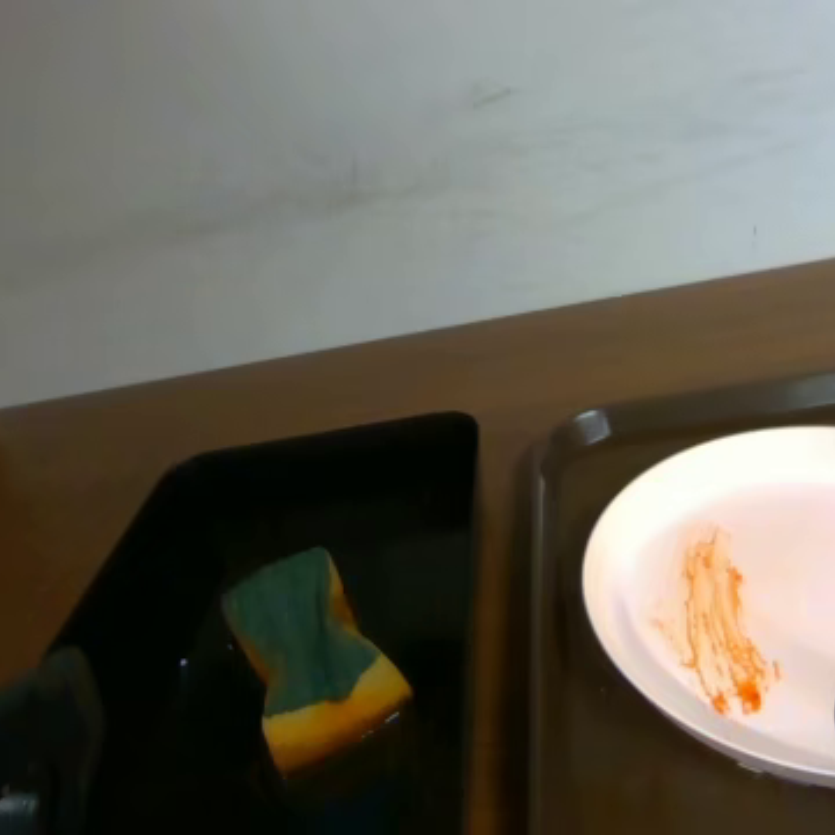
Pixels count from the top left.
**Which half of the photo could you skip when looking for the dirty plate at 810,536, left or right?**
Left

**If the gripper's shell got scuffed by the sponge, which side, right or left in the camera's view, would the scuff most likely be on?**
Left

